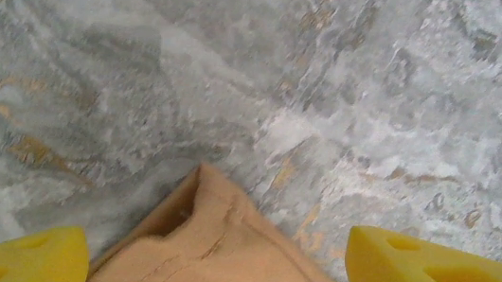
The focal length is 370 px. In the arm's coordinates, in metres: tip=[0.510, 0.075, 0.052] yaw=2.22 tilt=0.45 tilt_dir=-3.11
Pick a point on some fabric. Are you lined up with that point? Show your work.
Fabric: at (205, 267)
Going straight down, the gripper lands at: (192, 208)
Offset right in the image: about 0.003 m
Offset up in the image: about -0.019 m
Image right, in the arm's axes = (cos(yaw), sin(yaw)) = (cos(2.22), sin(2.22)) = (-0.605, 0.797)
Image up, in the arm's axes = (-sin(yaw), cos(yaw)) = (-0.797, -0.605)
Move = offset right * image right + offset up * image up = 0.003 * (-0.605, 0.797) + (-0.019) * (-0.797, -0.605) = (0.013, 0.014) m
New position = tip + move = (0.510, 0.075) + (0.013, 0.014) = (0.523, 0.089) m
Length of the move = sqrt(0.013^2 + 0.014^2) = 0.019 m
Lined up (within 0.02 m)? 0.019 < 0.02, so yes
